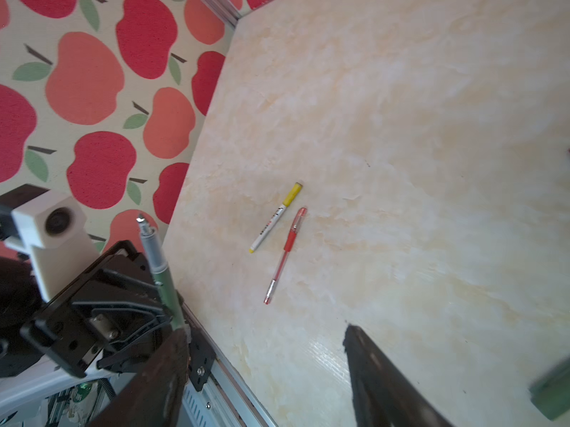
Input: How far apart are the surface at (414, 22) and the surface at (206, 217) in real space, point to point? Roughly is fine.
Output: roughly 49 cm
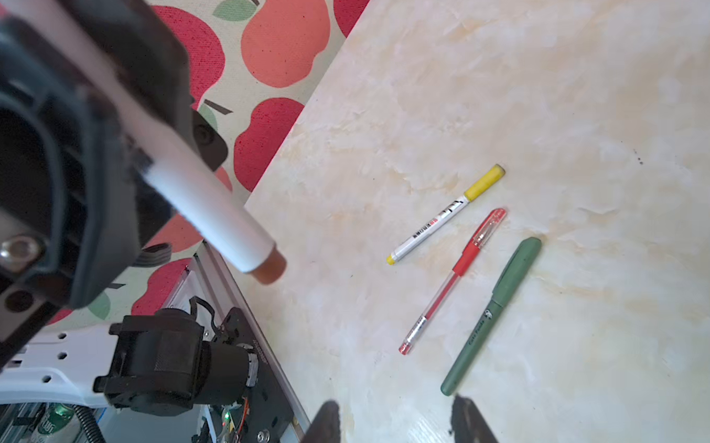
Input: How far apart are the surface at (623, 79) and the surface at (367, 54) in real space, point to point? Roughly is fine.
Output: roughly 38 cm
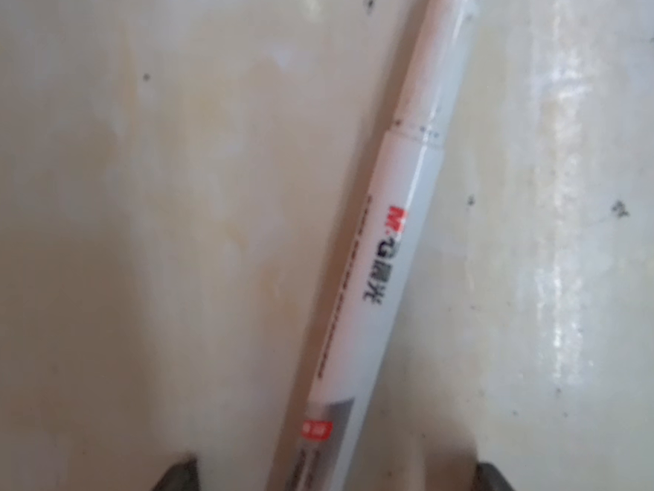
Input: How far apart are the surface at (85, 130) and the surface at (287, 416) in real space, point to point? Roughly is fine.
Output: roughly 6 cm
